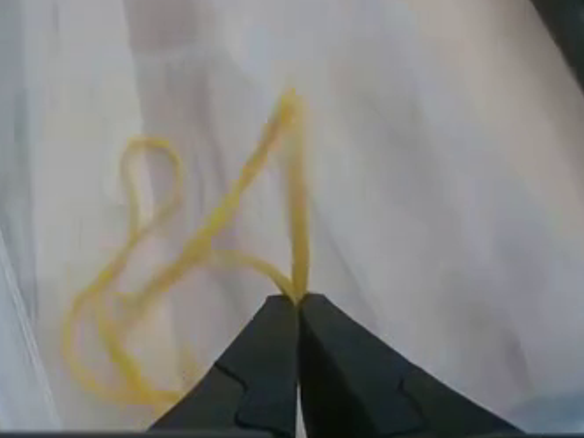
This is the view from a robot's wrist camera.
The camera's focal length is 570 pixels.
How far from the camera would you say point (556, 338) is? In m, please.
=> Point (556, 338) sits about 0.234 m away.
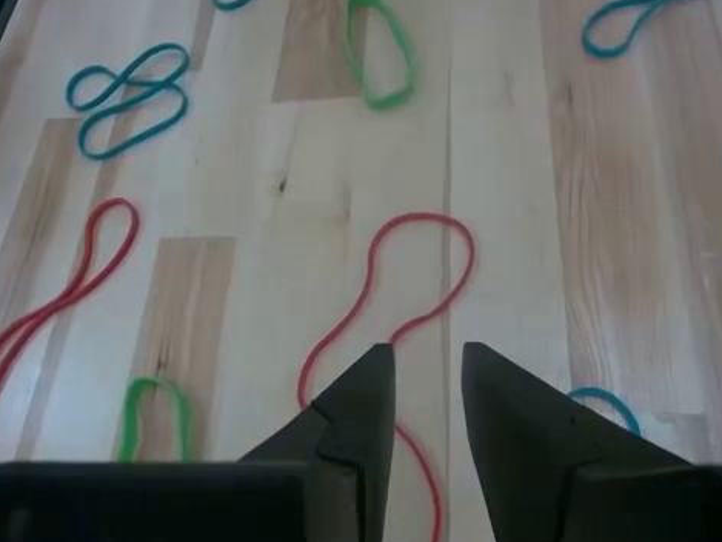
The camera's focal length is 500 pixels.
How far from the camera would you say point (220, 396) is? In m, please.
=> Point (220, 396) sits about 0.201 m away.
